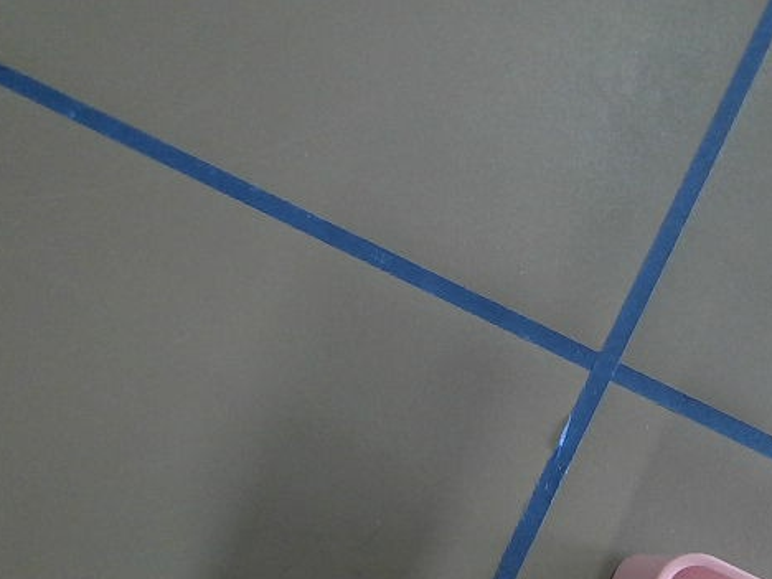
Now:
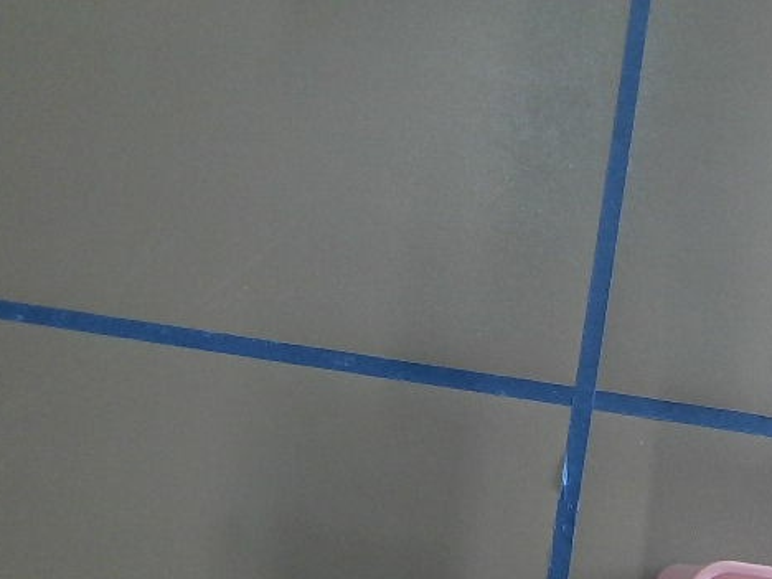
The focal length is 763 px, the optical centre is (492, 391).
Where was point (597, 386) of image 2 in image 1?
[622, 359]
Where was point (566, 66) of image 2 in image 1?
[689, 35]
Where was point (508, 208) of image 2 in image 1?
[589, 157]
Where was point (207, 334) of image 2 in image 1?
[253, 189]
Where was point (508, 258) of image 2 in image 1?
[574, 206]
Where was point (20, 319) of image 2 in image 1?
[72, 117]
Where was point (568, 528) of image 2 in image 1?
[550, 488]
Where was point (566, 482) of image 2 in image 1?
[562, 443]
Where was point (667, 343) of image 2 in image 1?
[703, 339]
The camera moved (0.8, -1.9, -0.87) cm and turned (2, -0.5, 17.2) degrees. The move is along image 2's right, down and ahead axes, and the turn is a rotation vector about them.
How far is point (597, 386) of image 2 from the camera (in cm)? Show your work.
Match in image 1: (622, 359)
Lens distortion: small
Without the rotation = (622, 359) rotated by (-2, 0.5, -17.2) degrees = (617, 347)
Disparity in y = 347 − 386 = -39 px
Pixels from centre = 347 − 391 = -44 px
Depth = (focal length × move down − pixels from centre × move ahead) / disparity = (763 × (-1.9) − (-44) × (-0.87)) / (-39) = (-1449.7 − 38.28) / (-39) = -1487.98 / (-39) = 38.2 cm
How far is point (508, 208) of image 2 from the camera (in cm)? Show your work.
Match in image 1: (589, 157)
Lens distortion: small
Without the rotation = (589, 157) rotated by (-2, 0.5, -17.2) degrees = (526, 166)
Disparity in y = 166 − 208 = -42 px
Pixels from centre = 166 − 391 = -225 px
Depth = (focal length × move down − pixels from centre × move ahead) / disparity = (763 × (-1.9) − (-225) × (-0.87)) / (-42) = (-1449.7 − 195.75) / (-42) = -1645.45 / (-42) = 39.2 cm
